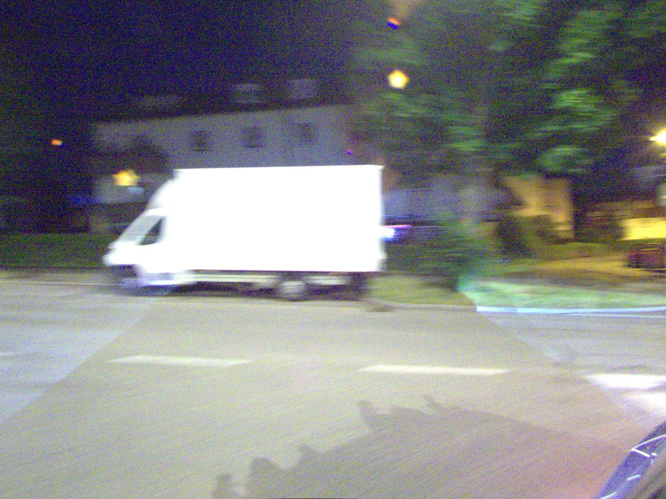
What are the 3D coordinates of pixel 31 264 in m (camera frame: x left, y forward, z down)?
(11.75, 15.54, 0.56)

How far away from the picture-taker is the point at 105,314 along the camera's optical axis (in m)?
7.39

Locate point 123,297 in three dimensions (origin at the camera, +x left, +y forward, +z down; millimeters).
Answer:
(4950, 9540, 1100)

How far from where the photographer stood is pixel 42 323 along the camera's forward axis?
6.42 metres

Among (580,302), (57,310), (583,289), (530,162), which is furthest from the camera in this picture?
(530,162)

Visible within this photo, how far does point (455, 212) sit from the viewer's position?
10.4 meters

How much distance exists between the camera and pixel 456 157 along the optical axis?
1278 centimetres

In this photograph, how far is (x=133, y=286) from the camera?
999 centimetres

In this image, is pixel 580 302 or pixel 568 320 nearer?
pixel 568 320

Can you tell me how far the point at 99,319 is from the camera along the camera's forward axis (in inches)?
274

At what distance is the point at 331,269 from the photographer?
978cm

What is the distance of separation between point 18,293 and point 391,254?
10.9 metres

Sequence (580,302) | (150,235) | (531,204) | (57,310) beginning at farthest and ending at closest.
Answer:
(531,204) > (150,235) > (580,302) > (57,310)

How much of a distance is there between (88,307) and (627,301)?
11363mm

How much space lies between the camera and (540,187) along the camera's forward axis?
4315 cm

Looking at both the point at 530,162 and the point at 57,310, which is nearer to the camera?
the point at 57,310

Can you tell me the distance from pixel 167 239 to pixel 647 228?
78156 mm

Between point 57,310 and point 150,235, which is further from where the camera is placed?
point 150,235

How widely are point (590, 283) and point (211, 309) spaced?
10.9 m

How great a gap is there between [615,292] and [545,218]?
30.9 meters

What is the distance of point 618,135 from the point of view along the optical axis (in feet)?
35.4

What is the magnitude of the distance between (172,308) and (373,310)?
4.12 meters

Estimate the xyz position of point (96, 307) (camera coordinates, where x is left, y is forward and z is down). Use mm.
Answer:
(4755, 8082, 1128)
